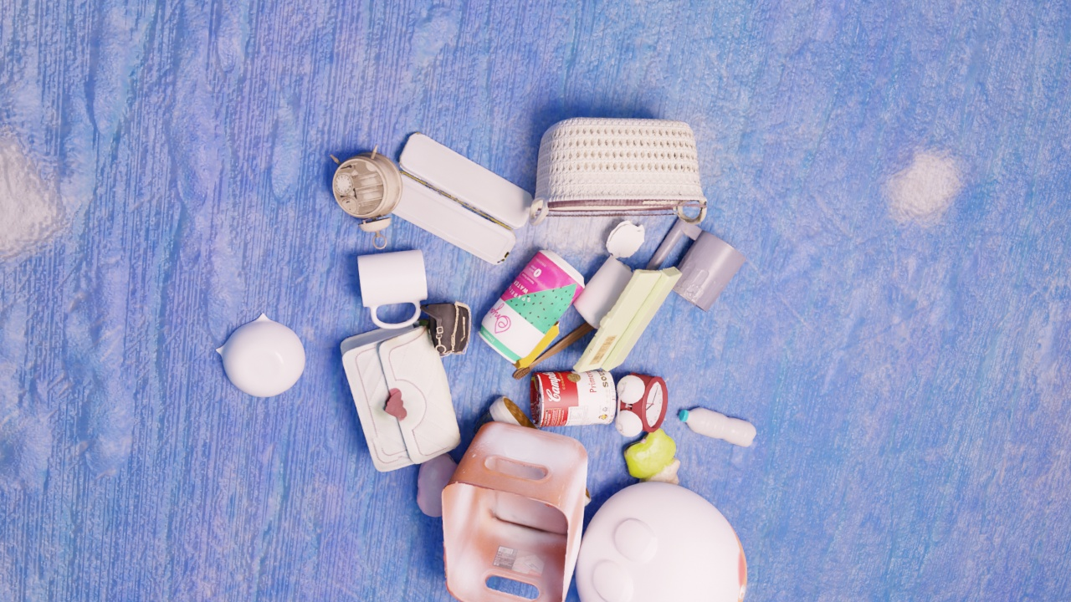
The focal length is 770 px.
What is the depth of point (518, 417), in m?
1.178
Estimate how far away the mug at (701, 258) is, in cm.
121.4
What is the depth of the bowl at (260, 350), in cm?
110.3
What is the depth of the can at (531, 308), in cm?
115.6
